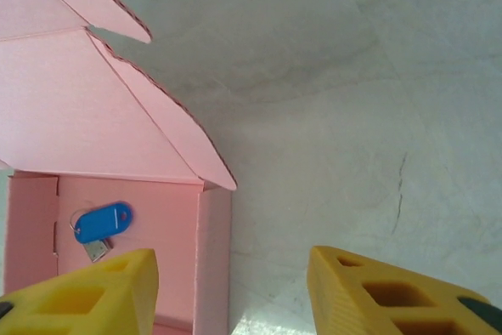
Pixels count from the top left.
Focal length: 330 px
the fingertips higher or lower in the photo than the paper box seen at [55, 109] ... lower
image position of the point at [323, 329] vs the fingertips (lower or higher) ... lower
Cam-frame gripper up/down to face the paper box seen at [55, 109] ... up
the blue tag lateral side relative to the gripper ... left
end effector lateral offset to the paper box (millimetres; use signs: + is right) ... -78
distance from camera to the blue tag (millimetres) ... 242
